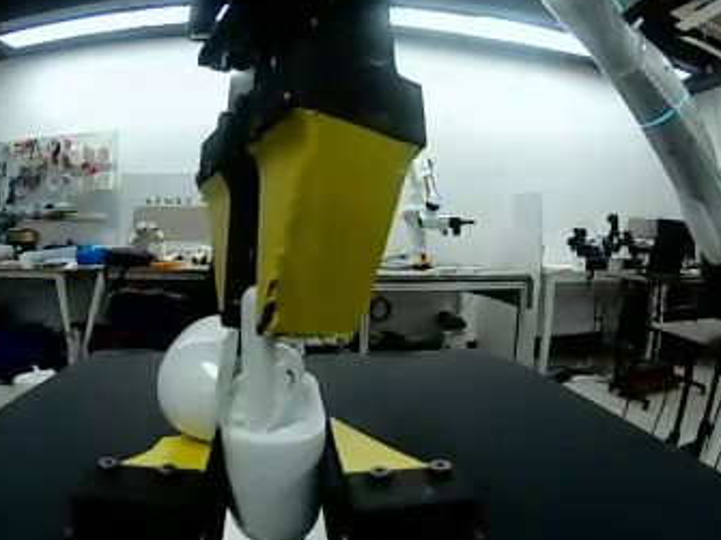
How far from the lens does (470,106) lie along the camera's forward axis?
330.6 cm

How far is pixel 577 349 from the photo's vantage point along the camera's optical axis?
3571 millimetres

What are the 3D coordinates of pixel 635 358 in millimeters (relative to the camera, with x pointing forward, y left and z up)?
(2838, -2038, -642)

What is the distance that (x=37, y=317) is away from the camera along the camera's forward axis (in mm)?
2582

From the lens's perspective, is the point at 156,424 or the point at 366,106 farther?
the point at 156,424

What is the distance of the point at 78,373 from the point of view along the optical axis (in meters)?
0.532

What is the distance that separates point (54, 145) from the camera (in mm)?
2764

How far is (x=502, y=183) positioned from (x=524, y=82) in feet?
3.019

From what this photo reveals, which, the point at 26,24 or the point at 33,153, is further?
the point at 33,153

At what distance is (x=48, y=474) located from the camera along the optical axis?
278mm

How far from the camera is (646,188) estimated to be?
3594 mm

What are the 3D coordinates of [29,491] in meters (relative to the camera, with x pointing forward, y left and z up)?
(0.247, 0.242, -0.176)

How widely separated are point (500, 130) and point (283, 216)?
3627 millimetres

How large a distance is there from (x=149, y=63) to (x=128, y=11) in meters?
0.613

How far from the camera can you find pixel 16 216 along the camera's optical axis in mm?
2715

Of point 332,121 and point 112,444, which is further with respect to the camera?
point 112,444

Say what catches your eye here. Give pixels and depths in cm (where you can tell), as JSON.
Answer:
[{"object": "case", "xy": [276, 470], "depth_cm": 8.5}, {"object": "thin white earbud", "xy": [255, 336]}]

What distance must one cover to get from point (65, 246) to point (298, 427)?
3453mm
